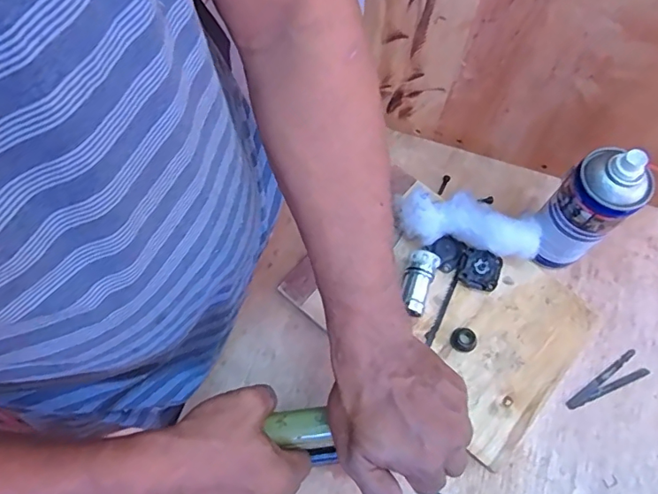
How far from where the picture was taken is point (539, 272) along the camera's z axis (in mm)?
543

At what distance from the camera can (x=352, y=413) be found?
13.18 inches

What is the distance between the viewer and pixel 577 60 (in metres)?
0.452

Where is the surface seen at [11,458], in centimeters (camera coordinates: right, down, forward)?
(-17.9, 11.9, 27.8)

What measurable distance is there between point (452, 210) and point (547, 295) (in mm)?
142

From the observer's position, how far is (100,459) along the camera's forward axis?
0.296 metres

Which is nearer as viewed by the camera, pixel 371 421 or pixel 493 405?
pixel 371 421

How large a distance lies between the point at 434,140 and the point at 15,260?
0.501m

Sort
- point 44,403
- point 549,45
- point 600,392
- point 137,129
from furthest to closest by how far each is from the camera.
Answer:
point 600,392 → point 549,45 → point 44,403 → point 137,129

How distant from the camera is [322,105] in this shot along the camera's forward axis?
0.295 m

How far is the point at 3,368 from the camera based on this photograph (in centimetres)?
27.3

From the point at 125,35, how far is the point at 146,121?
0.037m

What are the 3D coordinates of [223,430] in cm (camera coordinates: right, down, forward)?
(-7.0, 12.3, 32.7)

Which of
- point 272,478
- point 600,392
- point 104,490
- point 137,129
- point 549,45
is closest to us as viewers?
point 137,129

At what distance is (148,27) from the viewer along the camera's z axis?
19.4cm

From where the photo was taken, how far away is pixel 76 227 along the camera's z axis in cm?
22.3

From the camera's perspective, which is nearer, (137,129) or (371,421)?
(137,129)

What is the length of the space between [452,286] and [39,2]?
1.483ft

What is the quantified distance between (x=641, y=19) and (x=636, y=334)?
1.011ft

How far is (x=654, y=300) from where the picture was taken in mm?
534

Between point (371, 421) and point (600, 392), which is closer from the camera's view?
point (371, 421)

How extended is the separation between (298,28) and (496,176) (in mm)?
390

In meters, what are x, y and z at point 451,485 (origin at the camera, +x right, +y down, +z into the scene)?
(0.116, 0.226, 0.461)
